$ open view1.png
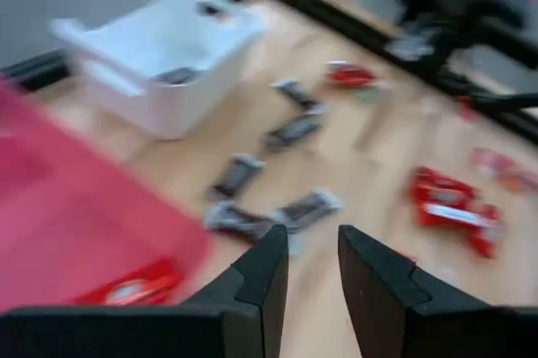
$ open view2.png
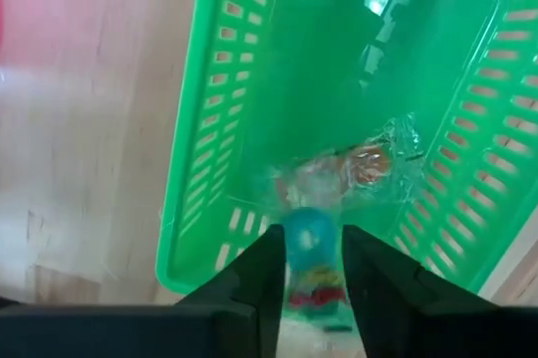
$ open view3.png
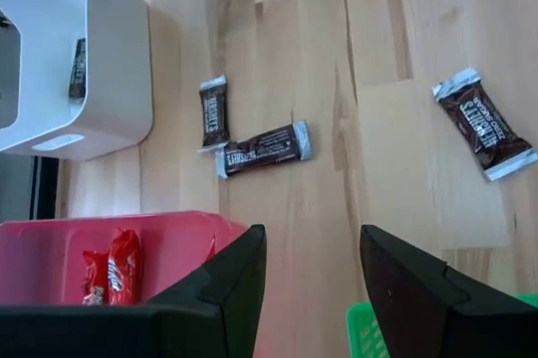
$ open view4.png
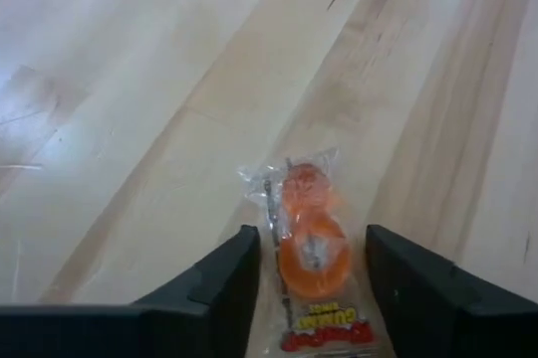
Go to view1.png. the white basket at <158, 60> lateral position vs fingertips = 17.7 cm left
